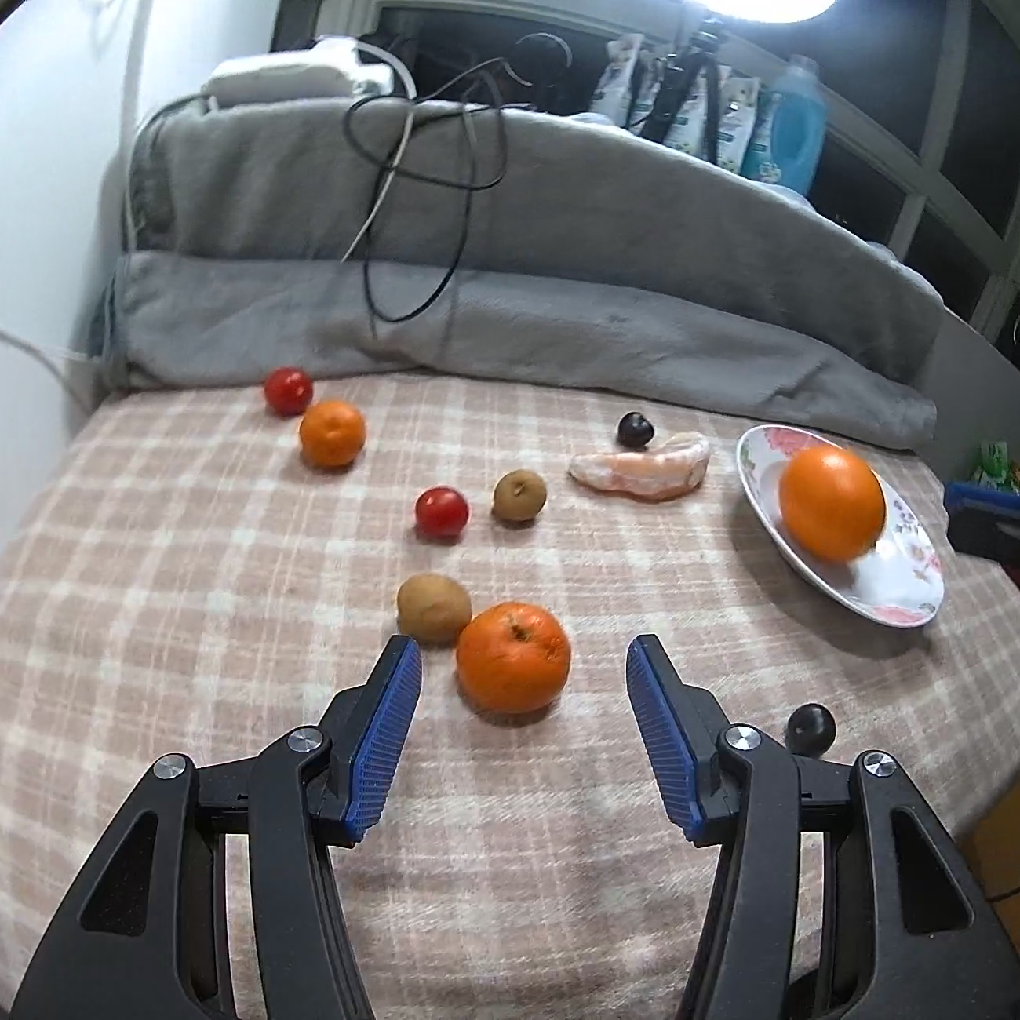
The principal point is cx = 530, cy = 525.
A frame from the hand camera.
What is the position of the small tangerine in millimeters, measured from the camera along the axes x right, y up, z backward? (-99, 45, -231)
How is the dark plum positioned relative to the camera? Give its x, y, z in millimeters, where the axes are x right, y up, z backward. (71, 58, -305)
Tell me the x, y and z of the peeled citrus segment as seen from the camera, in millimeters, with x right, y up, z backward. (67, 25, -267)
